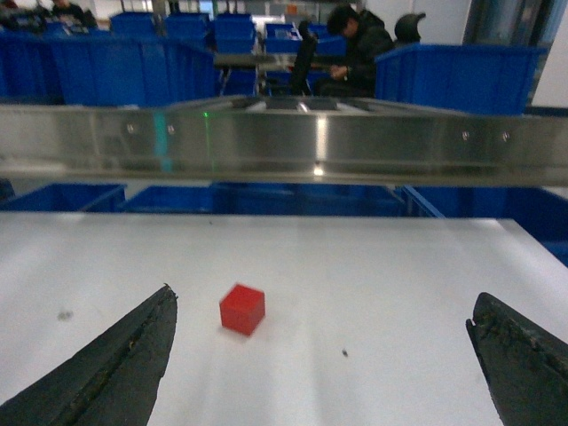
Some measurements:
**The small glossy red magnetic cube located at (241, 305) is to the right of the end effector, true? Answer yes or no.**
No

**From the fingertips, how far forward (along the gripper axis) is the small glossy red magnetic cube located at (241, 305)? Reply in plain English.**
Looking down the gripper's axis, the fingertips are behind the small glossy red magnetic cube located at (241, 305) by 7.5 in.

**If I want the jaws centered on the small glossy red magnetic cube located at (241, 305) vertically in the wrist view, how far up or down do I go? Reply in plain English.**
The TCP, moving up or down in the tool frame to center on the small glossy red magnetic cube located at (241, 305), needs to go 7.2 in down.

